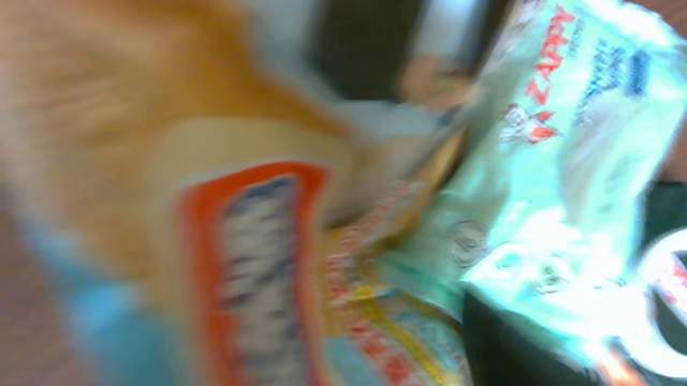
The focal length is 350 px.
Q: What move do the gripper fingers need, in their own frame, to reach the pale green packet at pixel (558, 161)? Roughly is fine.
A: right 7 cm, up 3 cm, forward 4 cm
